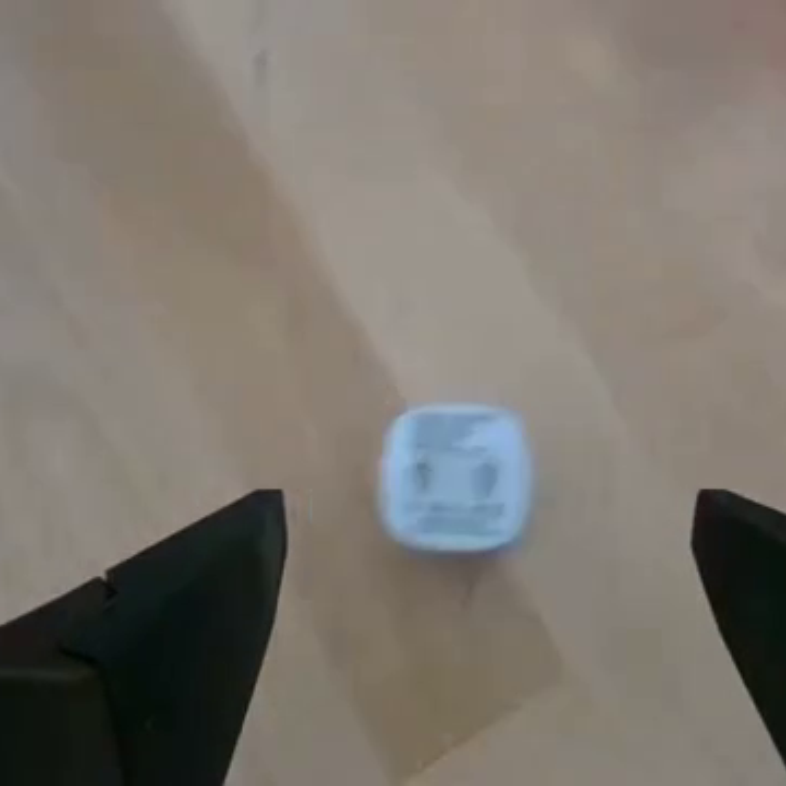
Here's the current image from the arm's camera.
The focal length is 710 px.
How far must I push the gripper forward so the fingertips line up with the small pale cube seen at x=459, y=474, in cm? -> 5.8
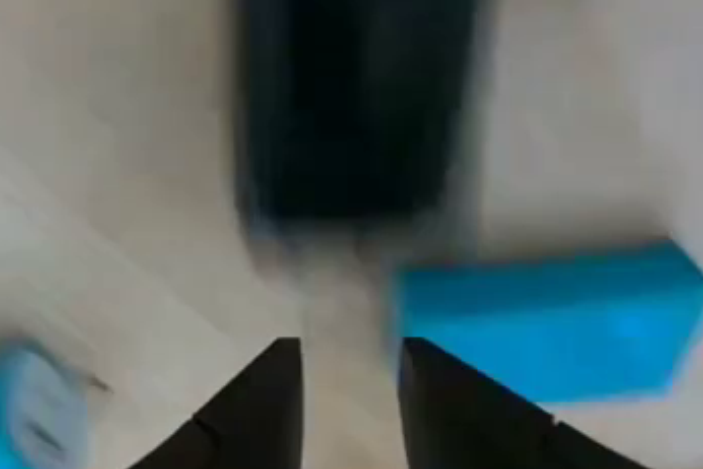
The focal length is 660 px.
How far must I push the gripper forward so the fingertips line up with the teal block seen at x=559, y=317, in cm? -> 1.8
